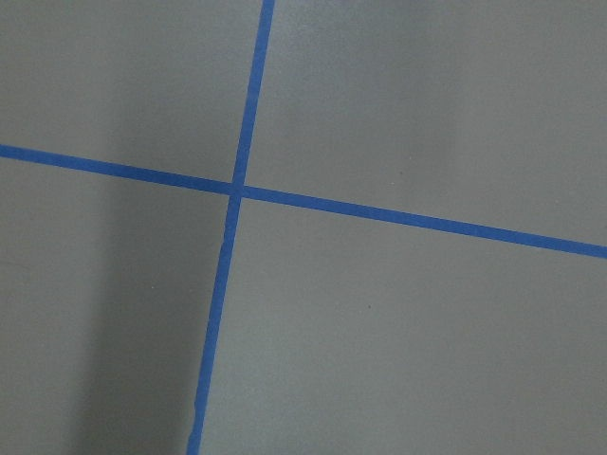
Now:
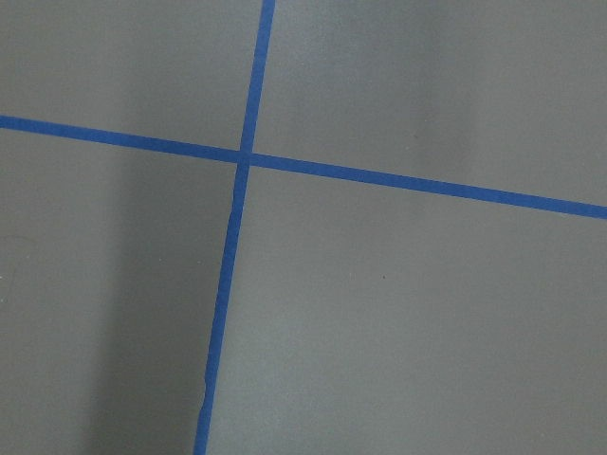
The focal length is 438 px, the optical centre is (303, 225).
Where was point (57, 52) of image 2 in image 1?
[51, 82]
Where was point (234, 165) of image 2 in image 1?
[227, 197]
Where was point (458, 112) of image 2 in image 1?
[441, 150]
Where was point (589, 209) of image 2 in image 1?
[561, 243]
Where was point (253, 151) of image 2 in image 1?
[245, 183]
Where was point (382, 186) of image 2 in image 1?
[368, 219]
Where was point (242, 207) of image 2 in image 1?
[233, 237]
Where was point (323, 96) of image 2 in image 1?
[314, 131]
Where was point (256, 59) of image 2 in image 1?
[249, 94]
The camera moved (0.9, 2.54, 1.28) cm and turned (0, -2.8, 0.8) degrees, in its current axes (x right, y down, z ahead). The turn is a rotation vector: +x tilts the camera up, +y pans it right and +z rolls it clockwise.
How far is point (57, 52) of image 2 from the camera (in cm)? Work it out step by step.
Same point in image 1: (51, 82)
Lens distortion: small
With the camera's turn undone = (51, 82) rotated by (0, 2.8, -0.8) degrees = (77, 89)
Disparity in y = 89 − 52 = 37 px
Pixels from centre = 89 − 225 = -136 px
Depth = (focal length × move down − pixels from centre × move ahead) ÷ disparity = (438 × 2.54 − (-136) × 1.28) ÷ 37 = (1112.52 − (-174.08)) ÷ 37 = 1286.6 ÷ 37 = 34.8 cm
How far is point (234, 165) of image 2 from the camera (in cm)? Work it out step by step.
Same point in image 1: (227, 197)
Lens distortion: small
With the camera's turn undone = (227, 197) rotated by (0, 2.8, -0.8) degrees = (249, 198)
Disparity in y = 198 − 165 = 33 px
Pixels from centre = 198 − 225 = -27 px
Depth = (focal length × move down − pixels from centre × move ahead) ÷ disparity = (438 × 2.54 − (-27) × 1.28) ÷ 33 = (1112.52 − (-34.56)) ÷ 33 = 1147.08 ÷ 33 = 34.8 cm
